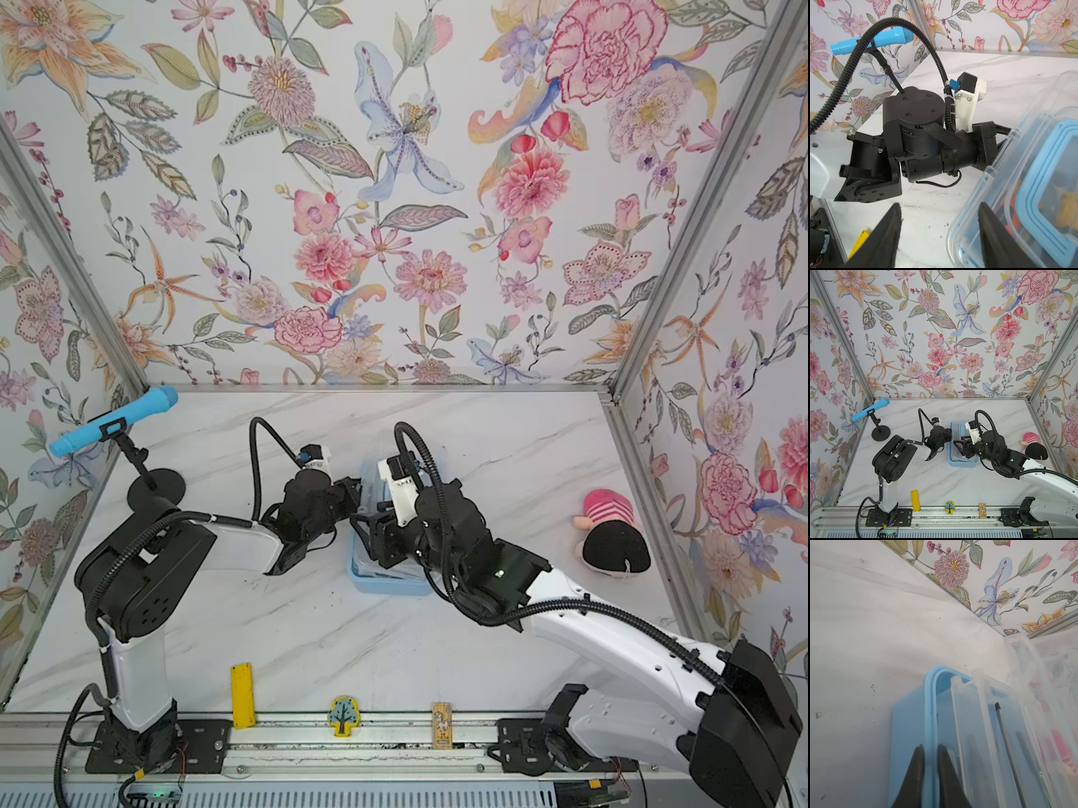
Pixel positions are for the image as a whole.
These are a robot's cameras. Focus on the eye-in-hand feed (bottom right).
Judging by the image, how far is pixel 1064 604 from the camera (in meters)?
0.543

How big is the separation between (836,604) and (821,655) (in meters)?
0.060

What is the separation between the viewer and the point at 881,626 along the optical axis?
0.184 meters

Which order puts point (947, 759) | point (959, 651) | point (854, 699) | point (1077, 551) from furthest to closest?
point (1077, 551), point (959, 651), point (854, 699), point (947, 759)

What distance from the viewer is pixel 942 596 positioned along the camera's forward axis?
1.120ft

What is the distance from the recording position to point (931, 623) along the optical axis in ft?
0.876

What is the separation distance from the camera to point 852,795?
11.0cm

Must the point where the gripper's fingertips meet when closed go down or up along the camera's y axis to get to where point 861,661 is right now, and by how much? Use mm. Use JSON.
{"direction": "up", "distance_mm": 61}

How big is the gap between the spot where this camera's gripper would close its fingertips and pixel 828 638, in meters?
0.135

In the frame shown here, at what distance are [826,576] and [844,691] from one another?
0.411 feet

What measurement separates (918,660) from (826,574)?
0.456 feet

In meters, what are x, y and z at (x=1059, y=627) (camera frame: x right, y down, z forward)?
(0.433, -0.166, 0.605)

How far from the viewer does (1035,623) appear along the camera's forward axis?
1.984 ft

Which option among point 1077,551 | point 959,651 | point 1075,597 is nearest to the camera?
point 959,651

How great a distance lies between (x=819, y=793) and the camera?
0.097 meters

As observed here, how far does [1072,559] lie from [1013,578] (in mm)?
141

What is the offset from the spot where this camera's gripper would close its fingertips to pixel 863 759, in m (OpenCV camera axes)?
(-0.059, 0.018, 0.027)

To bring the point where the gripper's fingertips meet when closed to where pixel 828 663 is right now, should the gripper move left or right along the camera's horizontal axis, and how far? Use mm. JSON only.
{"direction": "left", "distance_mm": 95}

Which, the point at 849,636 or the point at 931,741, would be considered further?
the point at 849,636

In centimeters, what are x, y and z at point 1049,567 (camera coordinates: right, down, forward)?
(27.0, -25.7, 40.6)

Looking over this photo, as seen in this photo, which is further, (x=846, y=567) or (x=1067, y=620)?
(x=1067, y=620)

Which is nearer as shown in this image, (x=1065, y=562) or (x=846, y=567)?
(x=846, y=567)

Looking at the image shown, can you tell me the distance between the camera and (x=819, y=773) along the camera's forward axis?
0.100m

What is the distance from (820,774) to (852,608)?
0.152 meters

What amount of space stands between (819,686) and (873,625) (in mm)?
90

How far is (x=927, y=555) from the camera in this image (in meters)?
0.324

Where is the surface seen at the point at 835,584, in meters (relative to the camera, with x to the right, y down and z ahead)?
(-0.124, -0.095, 0.159)
